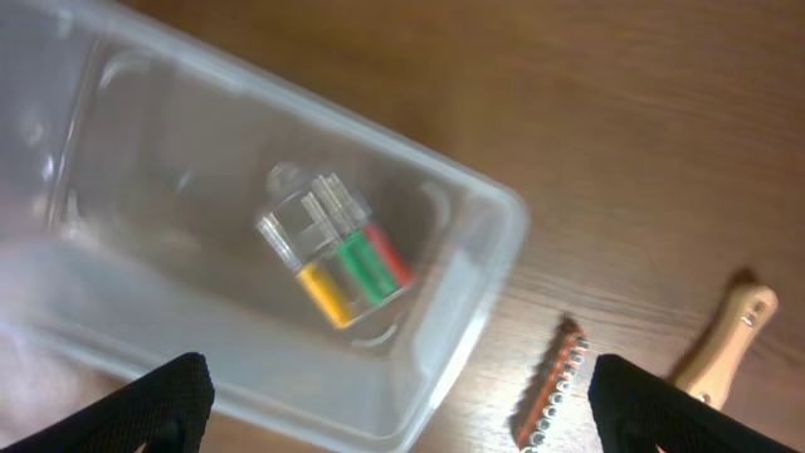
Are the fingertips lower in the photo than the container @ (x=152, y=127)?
Yes.

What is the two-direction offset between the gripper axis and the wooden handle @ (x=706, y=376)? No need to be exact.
To line the gripper up with the wooden handle @ (x=706, y=376) in its own frame, it should move 10 inches right and 7 inches down.

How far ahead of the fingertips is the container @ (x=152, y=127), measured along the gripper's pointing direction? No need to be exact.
Approx. 9 inches.

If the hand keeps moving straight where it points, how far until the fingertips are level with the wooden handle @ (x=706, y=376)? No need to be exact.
About 7 inches along the axis.

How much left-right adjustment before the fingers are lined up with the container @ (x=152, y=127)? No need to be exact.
7 inches left to line up with the container @ (x=152, y=127).

